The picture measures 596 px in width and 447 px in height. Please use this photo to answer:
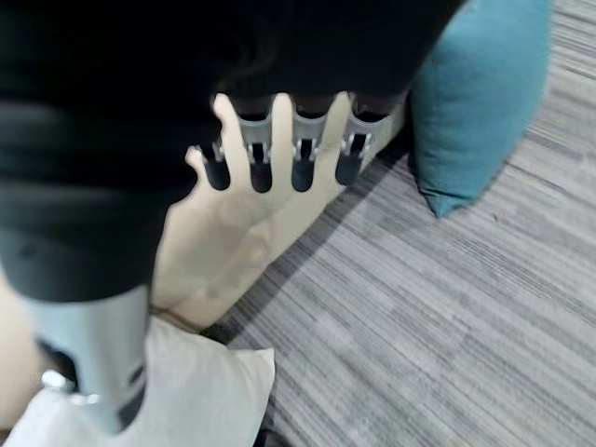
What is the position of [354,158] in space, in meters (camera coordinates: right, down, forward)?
(0.037, -0.041, 0.154)

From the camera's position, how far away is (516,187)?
24.89 inches

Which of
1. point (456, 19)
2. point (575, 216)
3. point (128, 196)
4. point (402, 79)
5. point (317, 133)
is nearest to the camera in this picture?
point (128, 196)

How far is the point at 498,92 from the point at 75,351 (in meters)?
0.59

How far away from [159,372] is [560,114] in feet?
3.20

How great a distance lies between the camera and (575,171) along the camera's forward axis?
0.62m

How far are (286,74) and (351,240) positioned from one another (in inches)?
23.51

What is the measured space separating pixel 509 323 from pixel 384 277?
0.731ft

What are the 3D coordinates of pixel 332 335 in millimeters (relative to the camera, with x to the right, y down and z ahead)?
(95, 190, 569)

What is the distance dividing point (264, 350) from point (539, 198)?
2.119 feet

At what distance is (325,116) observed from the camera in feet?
0.47

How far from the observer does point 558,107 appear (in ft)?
2.28

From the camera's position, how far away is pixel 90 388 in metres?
0.07

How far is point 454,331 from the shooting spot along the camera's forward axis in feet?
1.75

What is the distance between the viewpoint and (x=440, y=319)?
0.55 meters

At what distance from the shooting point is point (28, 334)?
29.1cm

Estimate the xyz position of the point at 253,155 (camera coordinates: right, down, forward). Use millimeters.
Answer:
(-17, -46, 164)

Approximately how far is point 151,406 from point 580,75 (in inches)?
45.06

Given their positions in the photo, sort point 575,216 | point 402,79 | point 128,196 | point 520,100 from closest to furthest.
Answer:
point 128,196, point 402,79, point 520,100, point 575,216

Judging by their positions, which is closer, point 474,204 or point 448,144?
point 448,144

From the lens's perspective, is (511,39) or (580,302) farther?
(580,302)

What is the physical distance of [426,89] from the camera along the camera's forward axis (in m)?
0.47

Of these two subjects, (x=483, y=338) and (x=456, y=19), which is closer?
(x=456, y=19)
